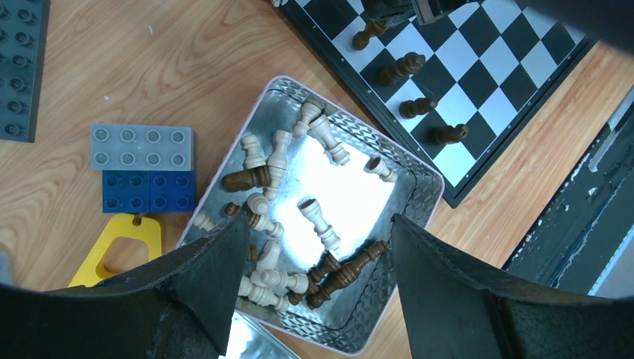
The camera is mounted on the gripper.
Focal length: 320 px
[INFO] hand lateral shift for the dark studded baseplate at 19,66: Left 8.3 in.
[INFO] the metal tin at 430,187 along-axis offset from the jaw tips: 4.0 in.
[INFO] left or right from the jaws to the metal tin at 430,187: Right.
